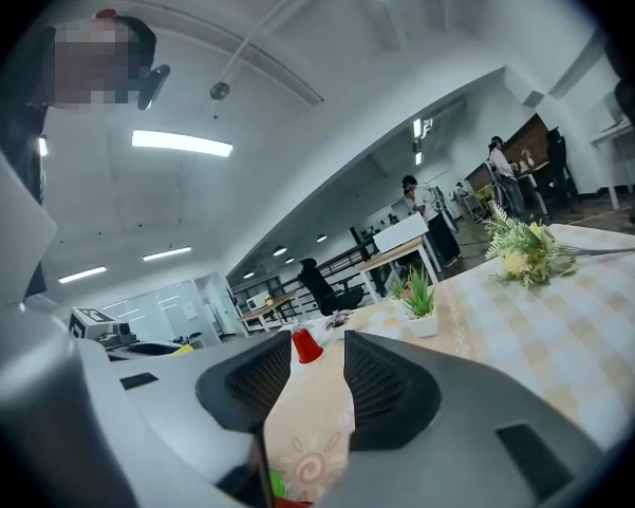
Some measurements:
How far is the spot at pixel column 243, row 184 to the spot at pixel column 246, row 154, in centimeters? 88.2 cm
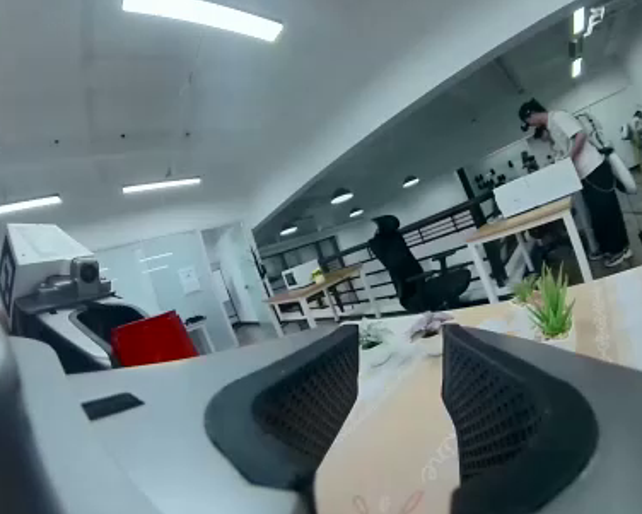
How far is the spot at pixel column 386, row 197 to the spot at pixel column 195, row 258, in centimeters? 419.0 cm
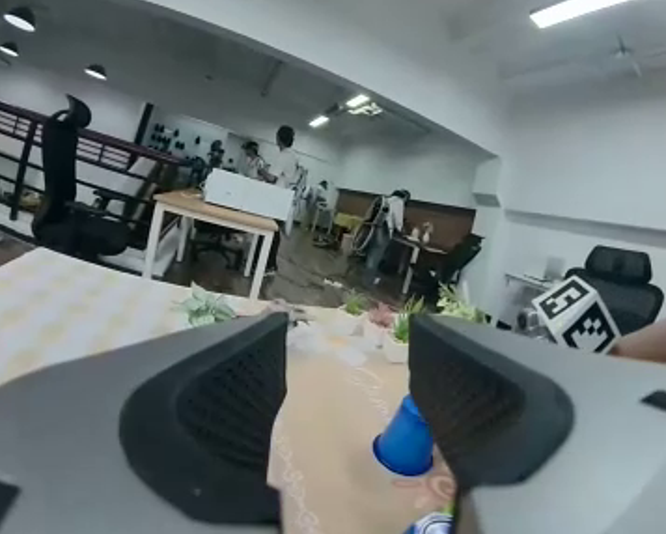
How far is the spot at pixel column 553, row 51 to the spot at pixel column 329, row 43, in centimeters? 260.0 cm
